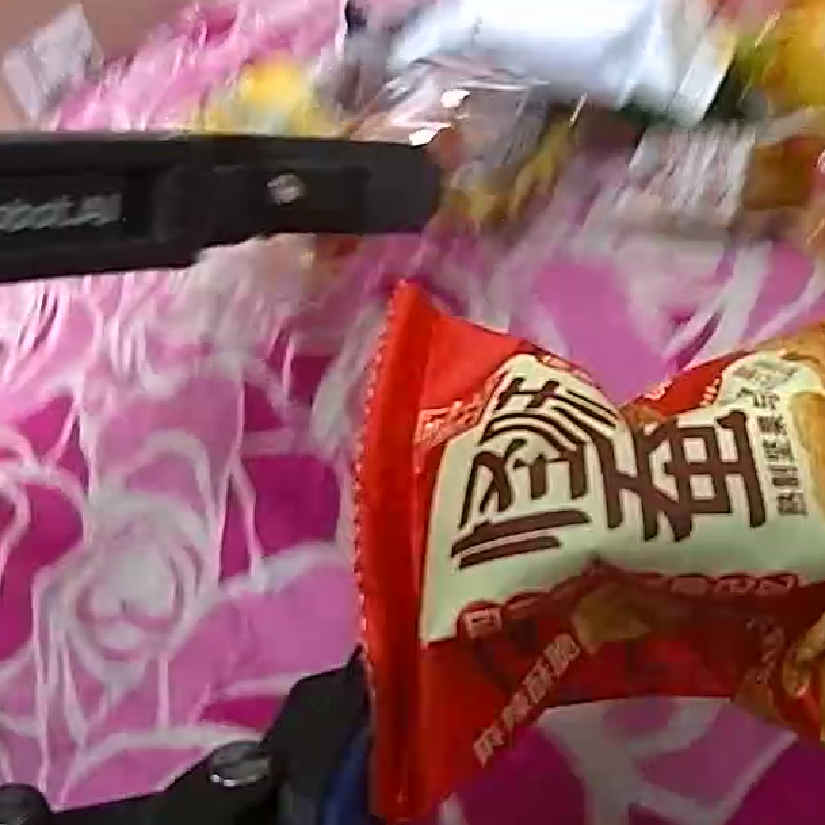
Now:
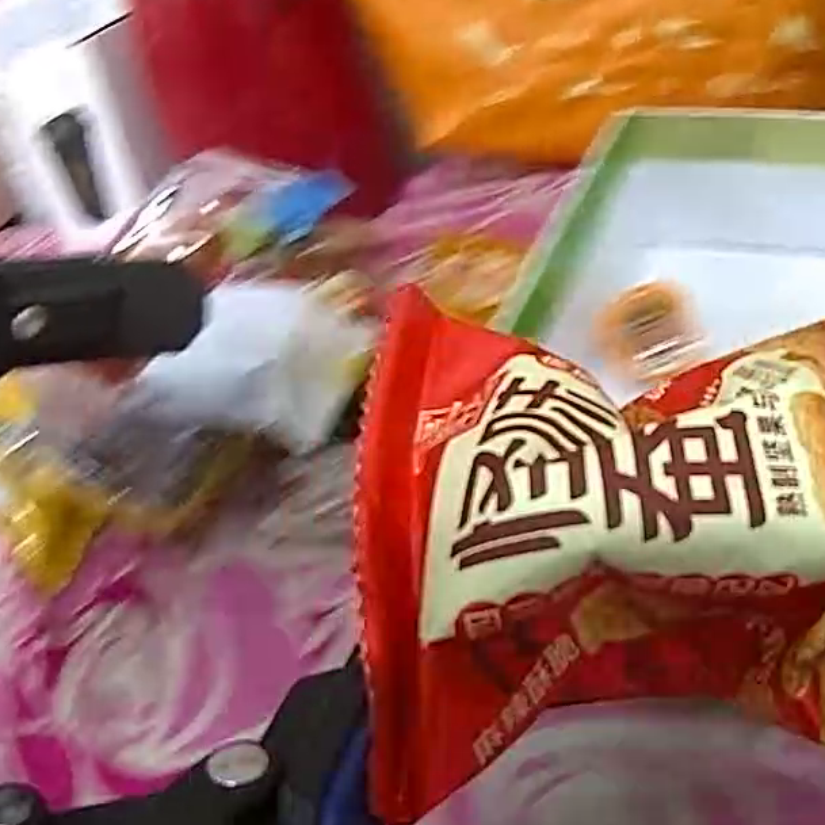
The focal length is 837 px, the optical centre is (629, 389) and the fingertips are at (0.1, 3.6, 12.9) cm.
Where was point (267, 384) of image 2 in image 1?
[644, 46]
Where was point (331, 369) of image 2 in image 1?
[703, 48]
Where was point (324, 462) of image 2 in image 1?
[694, 145]
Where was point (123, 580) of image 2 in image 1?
[409, 276]
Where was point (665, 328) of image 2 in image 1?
out of view
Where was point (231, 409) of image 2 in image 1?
[591, 73]
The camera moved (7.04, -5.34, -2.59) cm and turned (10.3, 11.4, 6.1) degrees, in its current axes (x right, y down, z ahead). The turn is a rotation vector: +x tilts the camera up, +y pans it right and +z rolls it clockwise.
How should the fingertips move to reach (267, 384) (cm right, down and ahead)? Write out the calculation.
Same point in image 1: (644, 46)
Lens distortion: too large to triangulate
Estimated depth ≈ 26.1 cm
Right of the camera ≈ -12.1 cm
Down from the camera ≈ -0.2 cm
Offset = (right, down, depth) - fingertips = (-12.1, -0.2, 26.1) - (0.1, 3.6, 12.9) = (-12.2, -3.8, 13.2) cm
Between the fingers? no
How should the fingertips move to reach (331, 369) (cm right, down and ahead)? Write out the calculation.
Same point in image 1: (703, 48)
Lens distortion: too large to triangulate
Estimated depth ≈ 27.6 cm
Right of the camera ≈ -10.3 cm
Down from the camera ≈ -0.7 cm
Offset = (right, down, depth) - fingertips = (-10.3, -0.7, 27.6) - (0.1, 3.6, 12.9) = (-10.4, -4.3, 14.7) cm
Between the fingers? no
